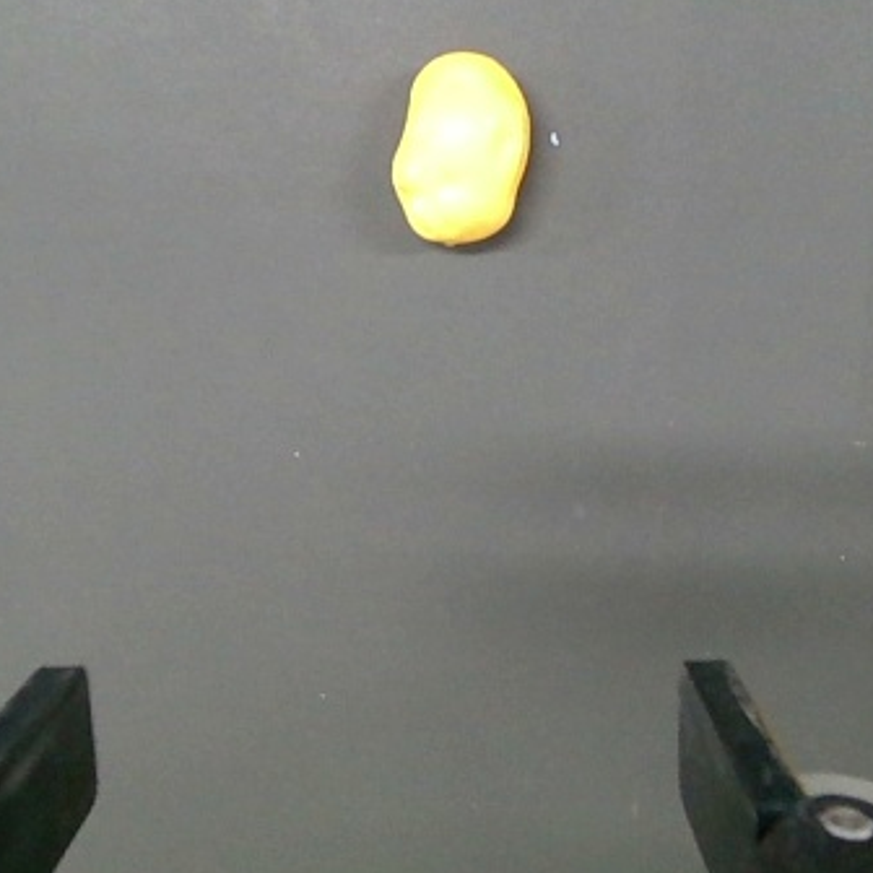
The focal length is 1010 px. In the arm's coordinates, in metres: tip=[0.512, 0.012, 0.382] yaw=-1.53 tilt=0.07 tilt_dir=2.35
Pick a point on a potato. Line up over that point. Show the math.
Potato: pixel (458, 151)
Going straight down, the gripper lands at: (471, 365)
Gap right in the picture ≈ -0.002 m
Gap up in the picture ≈ 0.112 m
Picture right, in the arm's axes = (cos(yaw), sin(yaw)) = (cos(-1.53), sin(-1.53)) = (0.041, -0.999)
Picture up, in the arm's axes = (-sin(yaw), cos(yaw)) = (0.999, 0.041)
Move = gap right * picture right + gap up * picture up = -0.002 * (0.041, -0.999) + 0.112 * (0.999, 0.041) = (0.112, 0.007) m
New position = tip + move = (0.512, 0.012) + (0.112, 0.007) = (0.624, 0.019) m
Distance to move = sqrt(0.112^2 + 0.007^2) = 0.112 m
Lined up to begin with (within 0.02 m)? 0.112 >= 0.02, so no
